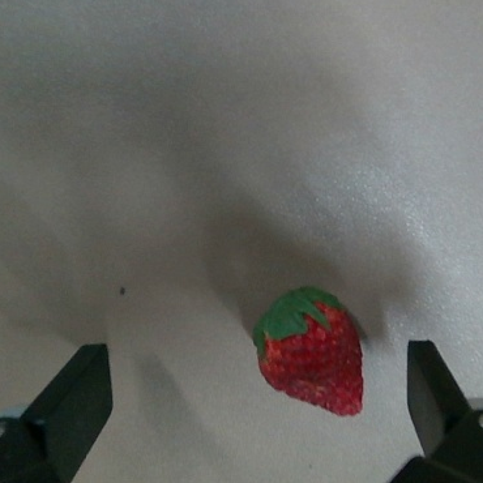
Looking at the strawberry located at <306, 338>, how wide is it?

Probably around 31 mm.

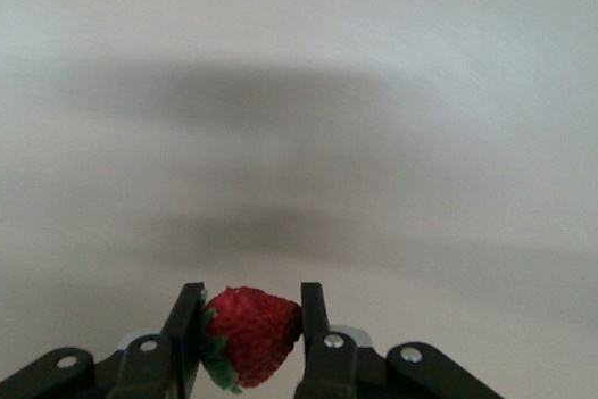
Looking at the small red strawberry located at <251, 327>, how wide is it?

Probably around 28 mm.

